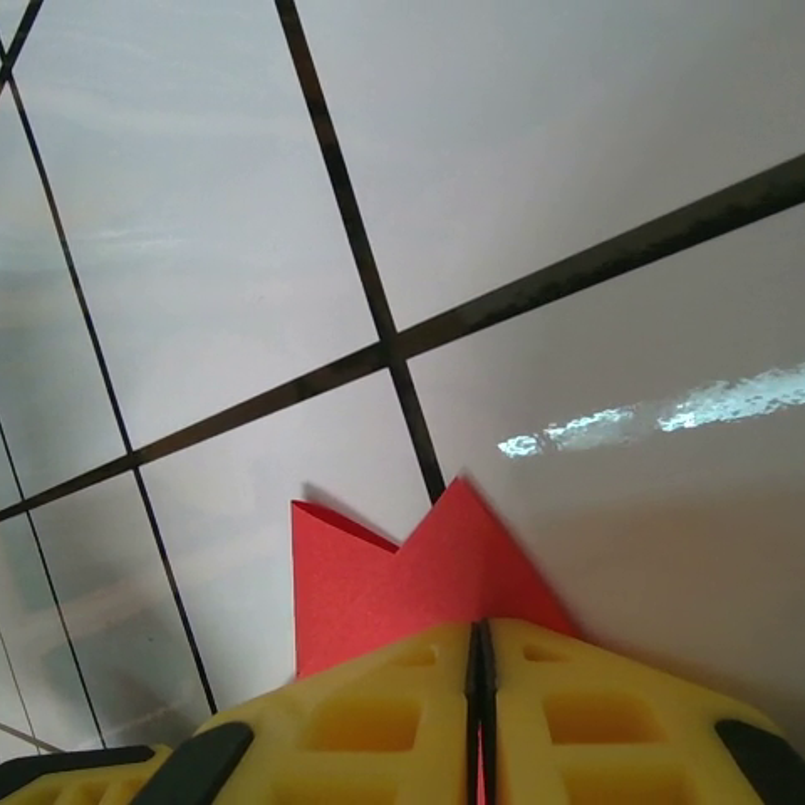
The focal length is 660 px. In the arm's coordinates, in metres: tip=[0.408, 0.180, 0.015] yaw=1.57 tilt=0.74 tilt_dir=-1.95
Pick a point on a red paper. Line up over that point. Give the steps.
Red paper: pixel (364, 596)
Where the gripper would land: (494, 645)
Error right in the image ≈ -0.025 m
Error up in the image ≈ 0.001 m
Image right, in the arm's axes = (cos(yaw), sin(yaw)) = (cos(1.57), sin(1.57)) = (0.001, 1.000)
Image up, in the arm's axes = (-sin(yaw), cos(yaw)) = (-1.000, 0.001)
Move = error right × image right + error up × image up = -0.025 × (0.001, 1.000) + 0.001 × (-1.000, 0.001) = (-0.001, -0.025) m
New position = tip + move = (0.408, 0.180) + (-0.001, -0.025) = (0.407, 0.155) m
Length of the move = √((-0.001)² + (-0.025)²) = 0.025 m
Lined up to begin with (within 0.02 m)? 0.025 ≥ 0.02, so no
